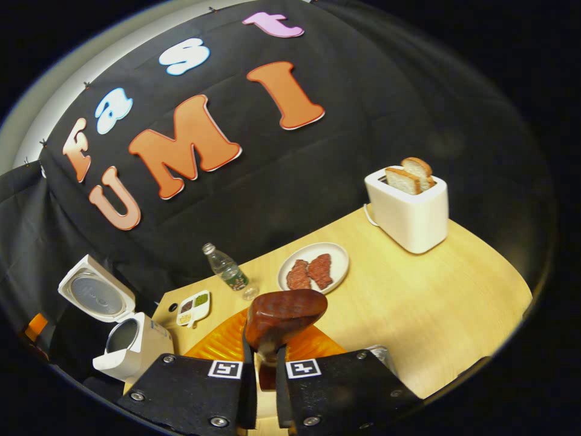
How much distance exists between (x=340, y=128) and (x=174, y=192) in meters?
0.668

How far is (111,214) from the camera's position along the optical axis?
0.650 metres

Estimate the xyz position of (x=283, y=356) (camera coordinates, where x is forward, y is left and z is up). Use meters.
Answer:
(0.073, 0.000, -0.077)

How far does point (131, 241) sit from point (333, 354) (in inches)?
42.17

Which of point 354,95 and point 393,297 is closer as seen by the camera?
point 393,297

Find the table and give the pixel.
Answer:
(435,303)

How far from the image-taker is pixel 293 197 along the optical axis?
27.54 inches

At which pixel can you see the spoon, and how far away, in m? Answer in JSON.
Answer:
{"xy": [285, 312], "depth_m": 0.071}

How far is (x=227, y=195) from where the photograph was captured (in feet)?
2.208

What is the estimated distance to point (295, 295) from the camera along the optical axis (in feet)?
0.265

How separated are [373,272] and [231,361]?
0.426 metres

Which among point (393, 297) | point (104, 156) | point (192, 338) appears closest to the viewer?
point (393, 297)

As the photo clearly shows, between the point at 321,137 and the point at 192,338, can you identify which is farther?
the point at 321,137

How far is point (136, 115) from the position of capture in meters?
0.471

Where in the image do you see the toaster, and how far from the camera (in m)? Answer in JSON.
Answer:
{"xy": [408, 208], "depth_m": 0.333}

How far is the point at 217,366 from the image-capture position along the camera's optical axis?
0.182ft

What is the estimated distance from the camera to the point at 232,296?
57.6cm

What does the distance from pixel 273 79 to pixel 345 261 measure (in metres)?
0.690

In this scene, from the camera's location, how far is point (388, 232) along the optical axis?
1.581ft

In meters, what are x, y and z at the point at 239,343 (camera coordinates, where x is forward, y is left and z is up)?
(0.083, 0.025, -0.077)
